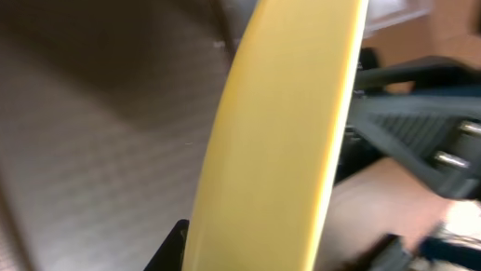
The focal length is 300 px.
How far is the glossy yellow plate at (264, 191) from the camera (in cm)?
6.4
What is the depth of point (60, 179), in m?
0.285
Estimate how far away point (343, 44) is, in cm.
6.3
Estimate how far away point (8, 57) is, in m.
0.270
